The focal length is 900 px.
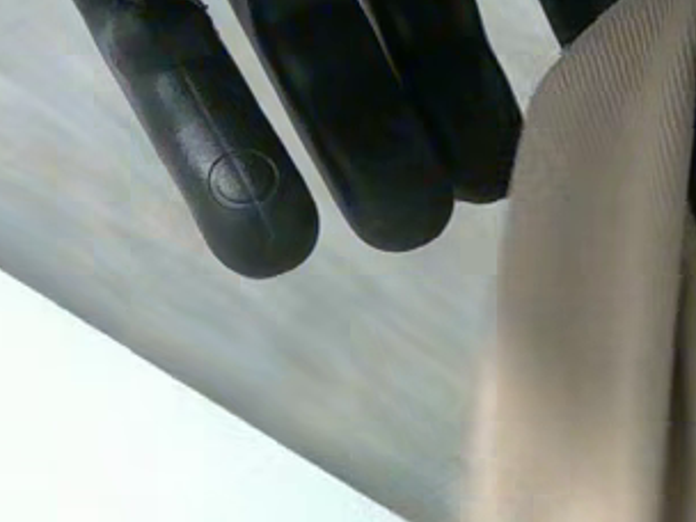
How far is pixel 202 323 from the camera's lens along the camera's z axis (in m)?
0.609

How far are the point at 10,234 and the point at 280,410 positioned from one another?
20.8cm

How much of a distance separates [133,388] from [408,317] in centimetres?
18.0

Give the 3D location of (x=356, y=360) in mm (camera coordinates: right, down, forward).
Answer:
(6, 65, 597)

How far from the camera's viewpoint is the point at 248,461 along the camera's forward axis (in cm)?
59.3

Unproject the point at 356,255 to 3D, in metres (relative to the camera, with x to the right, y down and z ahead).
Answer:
(0.006, -0.004, 0.587)

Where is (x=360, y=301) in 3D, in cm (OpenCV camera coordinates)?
(0.9, 2.6, 59.1)

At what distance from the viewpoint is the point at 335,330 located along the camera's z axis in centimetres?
59.6

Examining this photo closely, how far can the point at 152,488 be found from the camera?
580 millimetres

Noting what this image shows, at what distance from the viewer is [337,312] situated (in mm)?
594

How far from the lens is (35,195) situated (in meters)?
0.615

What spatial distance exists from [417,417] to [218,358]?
0.446 feet

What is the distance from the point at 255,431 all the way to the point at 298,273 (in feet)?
0.352

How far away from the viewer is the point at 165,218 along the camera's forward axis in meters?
0.604

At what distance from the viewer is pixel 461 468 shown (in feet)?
1.953

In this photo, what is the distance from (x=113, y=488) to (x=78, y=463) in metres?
0.026

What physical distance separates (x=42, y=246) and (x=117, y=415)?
0.398 ft

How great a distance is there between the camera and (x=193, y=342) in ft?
2.008
